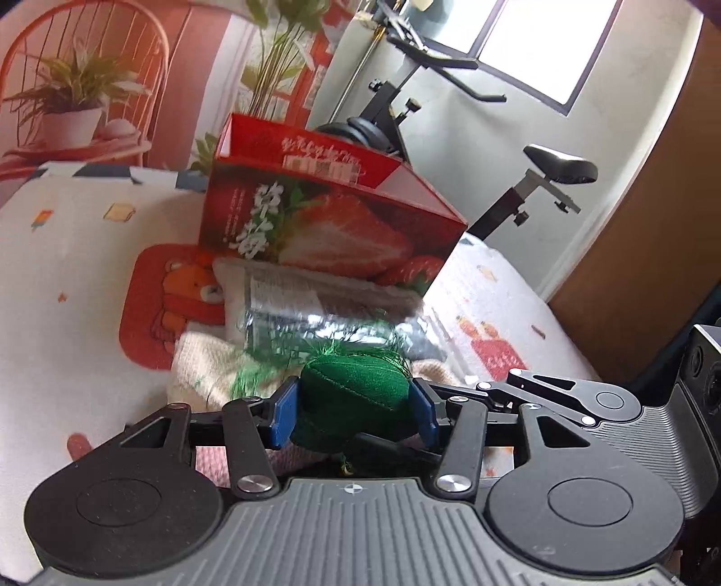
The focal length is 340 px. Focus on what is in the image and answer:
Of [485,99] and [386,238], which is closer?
[386,238]

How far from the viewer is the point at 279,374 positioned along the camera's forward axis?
0.237 metres

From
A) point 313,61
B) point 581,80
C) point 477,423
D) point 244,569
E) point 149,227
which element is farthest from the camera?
point 581,80

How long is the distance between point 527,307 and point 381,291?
1.250ft

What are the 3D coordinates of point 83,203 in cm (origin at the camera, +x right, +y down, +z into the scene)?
(-37.3, -13.8, 33.4)

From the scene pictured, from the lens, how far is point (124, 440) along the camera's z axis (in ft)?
0.223

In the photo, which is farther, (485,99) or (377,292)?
(485,99)

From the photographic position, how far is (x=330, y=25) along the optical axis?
73.2 centimetres

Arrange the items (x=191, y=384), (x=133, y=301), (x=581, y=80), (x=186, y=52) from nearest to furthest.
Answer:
(x=191, y=384) < (x=133, y=301) < (x=186, y=52) < (x=581, y=80)

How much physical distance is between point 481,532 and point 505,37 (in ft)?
5.814

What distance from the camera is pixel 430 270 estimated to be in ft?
1.441

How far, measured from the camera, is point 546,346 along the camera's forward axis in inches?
20.75

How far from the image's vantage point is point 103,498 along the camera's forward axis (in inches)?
1.75

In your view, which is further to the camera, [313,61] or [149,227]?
[313,61]

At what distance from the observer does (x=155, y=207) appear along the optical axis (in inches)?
15.47

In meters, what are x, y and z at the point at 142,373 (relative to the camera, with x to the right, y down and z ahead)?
(-0.169, 0.055, 0.225)

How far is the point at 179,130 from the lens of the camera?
680 millimetres

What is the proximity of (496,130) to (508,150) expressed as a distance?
0.095 metres

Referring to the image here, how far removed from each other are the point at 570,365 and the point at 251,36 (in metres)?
1.023

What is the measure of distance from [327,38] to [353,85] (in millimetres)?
672

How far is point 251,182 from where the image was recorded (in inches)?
11.68

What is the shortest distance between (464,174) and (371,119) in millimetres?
442

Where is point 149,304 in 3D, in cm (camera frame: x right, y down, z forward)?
(-19.5, 0.1, 27.8)
